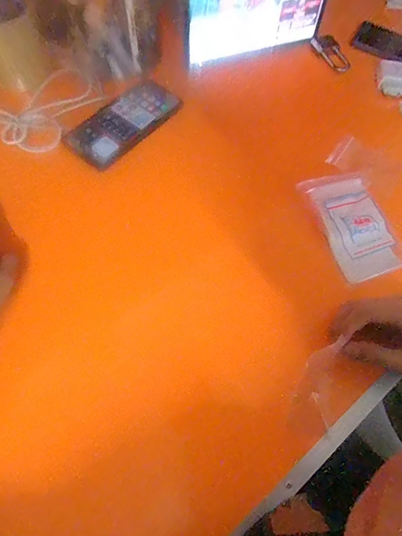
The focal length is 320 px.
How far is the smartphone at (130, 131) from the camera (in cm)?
45.8
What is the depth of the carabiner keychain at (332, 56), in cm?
56.5
